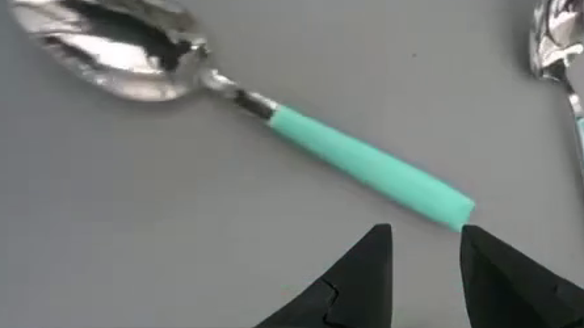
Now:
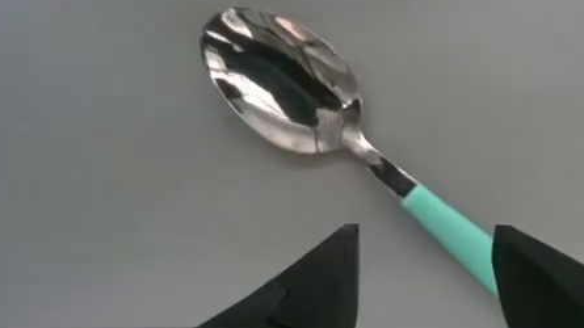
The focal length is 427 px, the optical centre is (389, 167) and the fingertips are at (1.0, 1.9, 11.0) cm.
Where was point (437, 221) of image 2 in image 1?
[304, 133]
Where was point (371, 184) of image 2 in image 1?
[234, 114]
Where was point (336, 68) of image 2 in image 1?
[174, 11]
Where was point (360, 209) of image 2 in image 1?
[230, 138]
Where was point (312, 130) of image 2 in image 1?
[168, 76]
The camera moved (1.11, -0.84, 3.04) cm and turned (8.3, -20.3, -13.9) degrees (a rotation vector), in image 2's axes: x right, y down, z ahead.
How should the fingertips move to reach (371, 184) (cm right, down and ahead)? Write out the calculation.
Match in image 1: (234, 114)
Lens distortion: small
With the camera's turn undone = (234, 114) rotated by (-8.3, 20.3, 13.9) degrees = (400, 162)
Parallax in x = 400 - 371 = 29 px
Pixels from centre = 400 - 389 = 11 px
Depth = (focal length · move right - pixels from centre · move ahead) / parallax = (427 · 1.11 - 11 · 3.04) / 29 = (473.97 - 33.44) / 29 = 440.53 / 29 = 15.2 cm
Right of the camera = (x - centre x) · depth / focal length = (371 - 389) · 15.2 / 427 = -0.6 cm
Down from the camera = (y - centre y) · depth / focal length = (184 - 167) · 15.2 / 427 = 0.6 cm
From the fingertips = (right, down, depth) - fingertips = (-0.6, 0.6, 15.2) - (1.0, 1.9, 11.0) = (-1.6, -1.3, 4.2) cm
Between the fingers? no
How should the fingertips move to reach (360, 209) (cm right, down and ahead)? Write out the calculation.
Match in image 1: (230, 138)
Lens distortion: small
With the camera's turn undone = (230, 138) rotated by (-8.3, 20.3, 13.9) degrees = (391, 183)
Parallax in x = 391 - 360 = 31 px
Pixels from centre = 391 - 389 = 2 px
Depth = (focal length · move right - pixels from centre · move ahead) / parallax = (427 · 1.11 - 2 · 3.04) / 31 = (473.97 - 6.08) / 31 = 467.89 / 31 = 15.1 cm
Right of the camera = (x - centre x) · depth / focal length = (360 - 389) · 15.1 / 427 = -1.0 cm
Down from the camera = (y - centre y) · depth / focal length = (209 - 167) · 15.1 / 427 = 1.5 cm
From the fingertips = (right, down, depth) - fingertips = (-1.0, 1.5, 15.1) - (1.0, 1.9, 11.0) = (-2.0, -0.4, 4.1) cm
Between the fingers? no
